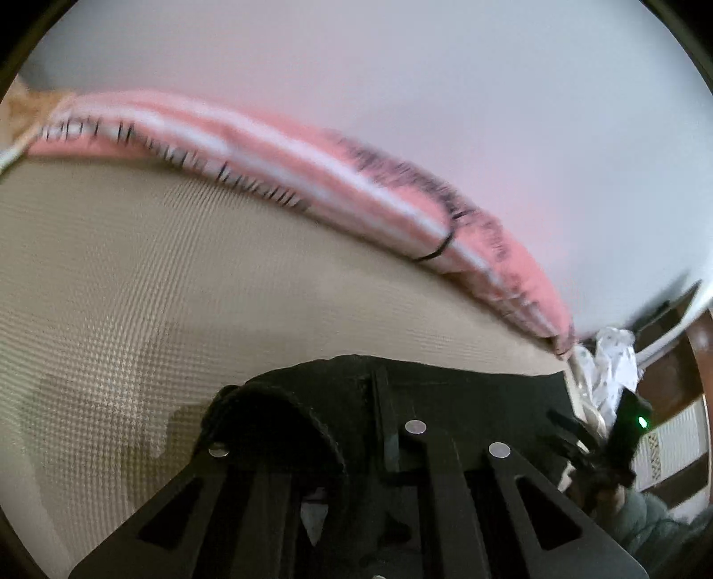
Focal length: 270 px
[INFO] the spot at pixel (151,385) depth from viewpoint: 0.09 m
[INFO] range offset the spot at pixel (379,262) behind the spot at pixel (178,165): 0.09 m
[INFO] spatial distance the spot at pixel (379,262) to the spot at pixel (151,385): 0.20 m
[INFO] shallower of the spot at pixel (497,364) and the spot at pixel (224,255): the spot at pixel (224,255)
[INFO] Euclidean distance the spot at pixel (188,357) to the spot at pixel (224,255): 0.07 m
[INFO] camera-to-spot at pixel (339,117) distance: 0.30 m
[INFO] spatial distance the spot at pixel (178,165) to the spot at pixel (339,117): 0.24 m
